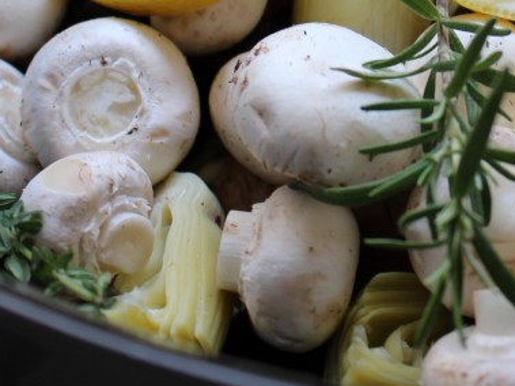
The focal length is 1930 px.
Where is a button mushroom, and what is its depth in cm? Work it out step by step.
Location: (311, 109)
Opposite edges: (208, 91), (417, 128)
Span in pixels = √((417 − 208)² + (128 − 91)²) = 212 px
Actual span ≈ 3.4 cm
Depth = focal length × actual span / span in pixels = 1930 × 3.4 / 212 = 31.0 cm
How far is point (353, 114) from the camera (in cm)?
30.9
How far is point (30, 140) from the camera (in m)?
0.331
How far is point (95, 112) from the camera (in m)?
0.333
